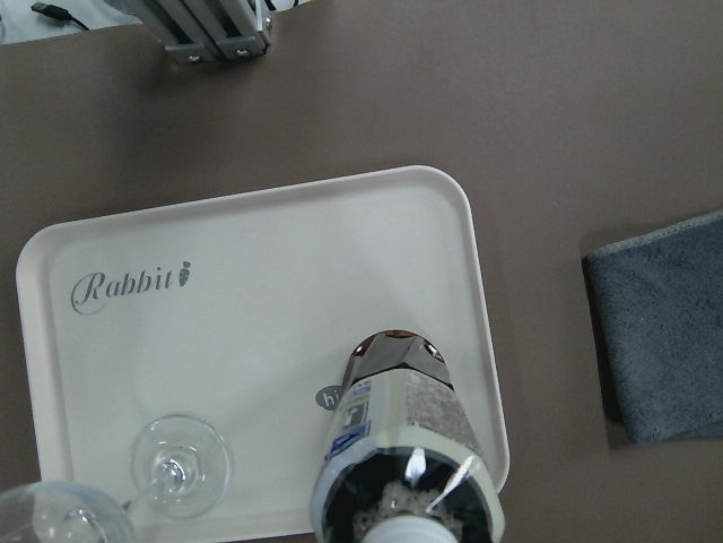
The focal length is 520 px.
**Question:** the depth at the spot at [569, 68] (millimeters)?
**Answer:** I'd say 346 millimeters.

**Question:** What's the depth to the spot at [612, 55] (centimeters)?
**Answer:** 34.4 centimeters from the camera.

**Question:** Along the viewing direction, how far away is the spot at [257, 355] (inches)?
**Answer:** 14.0 inches, roughly.

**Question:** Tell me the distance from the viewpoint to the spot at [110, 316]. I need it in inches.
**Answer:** Estimated at 14.3 inches.

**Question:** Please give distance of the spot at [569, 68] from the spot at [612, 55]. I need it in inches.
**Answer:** They're about 1.1 inches apart.

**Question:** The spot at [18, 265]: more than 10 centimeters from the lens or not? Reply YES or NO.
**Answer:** YES

